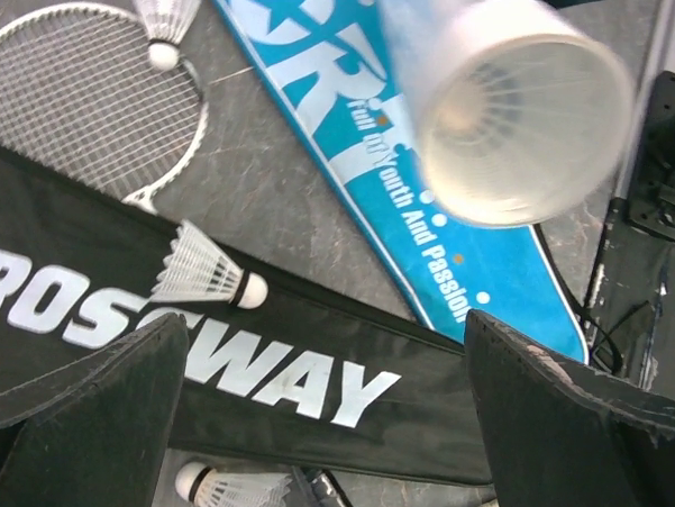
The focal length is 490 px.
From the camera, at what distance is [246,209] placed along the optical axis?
44.1 centimetres

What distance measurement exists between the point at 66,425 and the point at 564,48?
0.15 metres

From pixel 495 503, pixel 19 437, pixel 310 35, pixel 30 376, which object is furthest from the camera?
pixel 310 35

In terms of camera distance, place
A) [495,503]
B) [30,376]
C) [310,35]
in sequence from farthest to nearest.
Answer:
[310,35] > [495,503] > [30,376]

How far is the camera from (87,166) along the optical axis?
0.42 metres

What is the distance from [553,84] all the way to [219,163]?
1.151ft

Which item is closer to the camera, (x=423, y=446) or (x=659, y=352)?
(x=423, y=446)

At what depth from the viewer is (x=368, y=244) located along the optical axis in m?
0.44

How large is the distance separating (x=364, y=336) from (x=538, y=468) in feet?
0.93

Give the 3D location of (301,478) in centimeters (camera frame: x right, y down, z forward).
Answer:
(-2.5, 15.9, 33.9)

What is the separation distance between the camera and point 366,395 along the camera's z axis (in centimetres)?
36.0

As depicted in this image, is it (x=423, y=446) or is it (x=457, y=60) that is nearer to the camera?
(x=457, y=60)

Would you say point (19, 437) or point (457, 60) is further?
point (457, 60)

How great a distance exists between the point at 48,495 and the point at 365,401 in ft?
0.98

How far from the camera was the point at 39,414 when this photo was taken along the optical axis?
0.07 meters

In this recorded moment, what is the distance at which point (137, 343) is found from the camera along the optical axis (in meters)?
0.11

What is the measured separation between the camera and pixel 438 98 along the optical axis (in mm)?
149

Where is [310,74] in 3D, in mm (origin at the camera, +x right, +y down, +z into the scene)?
(-26, -172, 471)

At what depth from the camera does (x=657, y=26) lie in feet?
1.87

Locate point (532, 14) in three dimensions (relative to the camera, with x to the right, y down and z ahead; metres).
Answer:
(0.060, -0.073, 0.149)

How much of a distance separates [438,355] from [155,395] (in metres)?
0.29

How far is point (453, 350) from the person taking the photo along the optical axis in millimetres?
377

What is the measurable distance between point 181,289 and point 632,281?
40.9cm
